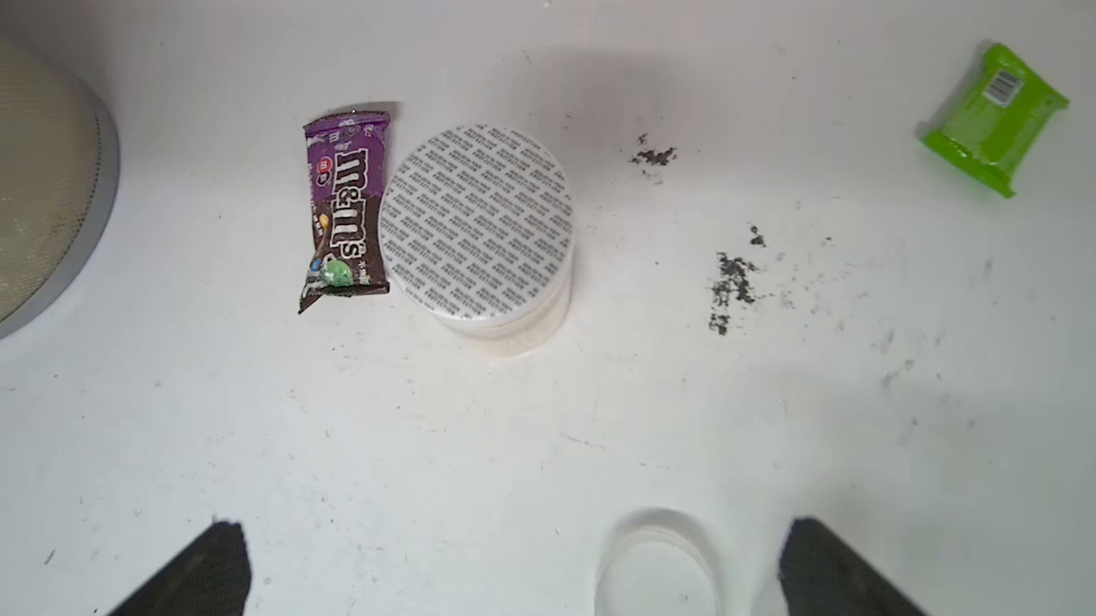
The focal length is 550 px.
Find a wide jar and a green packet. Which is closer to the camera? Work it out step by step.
Wide jar: at (475, 228), depth ≈ 22.8 cm
Green packet: at (995, 119), depth ≈ 33.0 cm
Compare the depths: 22.8 < 33.0
Closer to the camera: wide jar
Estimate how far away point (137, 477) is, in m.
0.34
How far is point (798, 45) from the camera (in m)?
0.37
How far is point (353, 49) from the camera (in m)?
0.41
